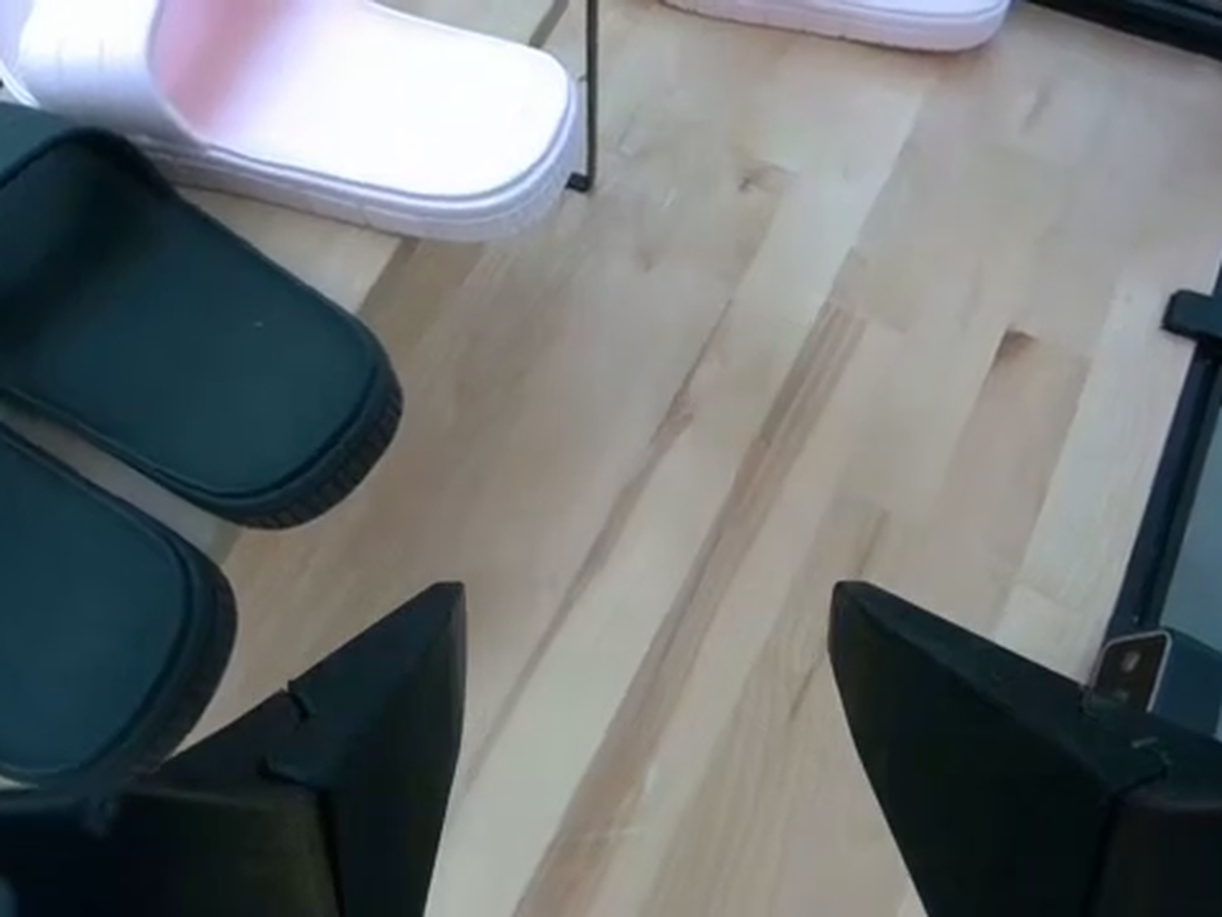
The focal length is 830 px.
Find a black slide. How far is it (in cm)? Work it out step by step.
Location: (230, 419)
Edge pixels: (34, 408), (158, 177)
Span in pixels = sqrt((158 - 34)^2 + (408 - 177)^2) = 262 px
Actual span ≈ 7.3 cm
Depth = focal length * actual span / span in pixels = 830 * 7.3 / 262 = 23.1 cm
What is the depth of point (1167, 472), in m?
0.414
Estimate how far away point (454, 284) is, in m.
0.471
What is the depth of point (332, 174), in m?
0.220
